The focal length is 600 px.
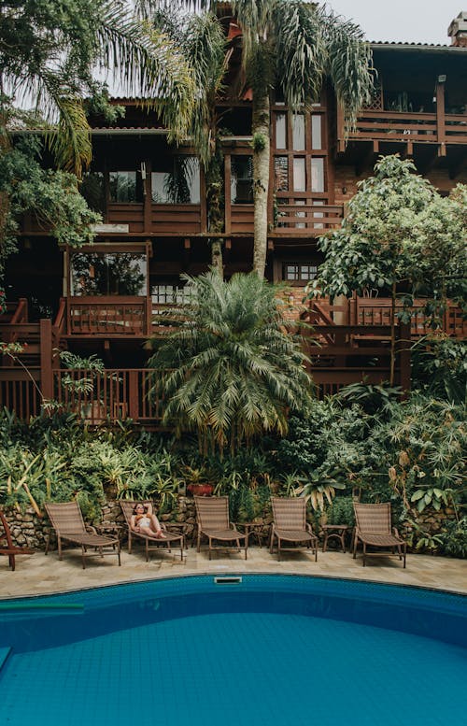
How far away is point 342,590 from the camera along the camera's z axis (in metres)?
8.38

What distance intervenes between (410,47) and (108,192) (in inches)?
392

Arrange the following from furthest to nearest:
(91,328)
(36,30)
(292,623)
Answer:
(91,328), (36,30), (292,623)

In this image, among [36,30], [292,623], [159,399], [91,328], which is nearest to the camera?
[292,623]

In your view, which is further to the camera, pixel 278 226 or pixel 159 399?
pixel 278 226

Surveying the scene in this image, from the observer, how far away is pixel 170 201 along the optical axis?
1830 cm

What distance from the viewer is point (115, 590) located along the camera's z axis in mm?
8117

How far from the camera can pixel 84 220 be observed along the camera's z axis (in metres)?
13.7

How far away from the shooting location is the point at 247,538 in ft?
32.1

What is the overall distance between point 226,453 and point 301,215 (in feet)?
31.4

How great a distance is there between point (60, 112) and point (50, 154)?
7314 millimetres

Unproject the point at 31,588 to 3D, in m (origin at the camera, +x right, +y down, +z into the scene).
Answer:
(-2.67, 2.97, 7.88)

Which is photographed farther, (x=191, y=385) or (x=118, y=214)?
(x=118, y=214)

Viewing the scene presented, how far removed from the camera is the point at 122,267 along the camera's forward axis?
17.6 m

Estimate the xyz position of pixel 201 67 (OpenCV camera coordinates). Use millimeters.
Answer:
(-728, -6666, 13492)

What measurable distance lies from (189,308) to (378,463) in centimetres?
456

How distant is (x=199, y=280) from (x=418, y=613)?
697 cm

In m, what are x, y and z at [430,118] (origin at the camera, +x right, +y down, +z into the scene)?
(5.89, -7.33, 17.89)

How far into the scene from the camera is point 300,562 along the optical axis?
943 cm

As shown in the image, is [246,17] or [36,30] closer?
[36,30]

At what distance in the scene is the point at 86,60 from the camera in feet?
33.2

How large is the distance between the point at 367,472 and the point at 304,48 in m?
9.60

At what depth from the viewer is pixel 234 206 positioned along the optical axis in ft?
57.9
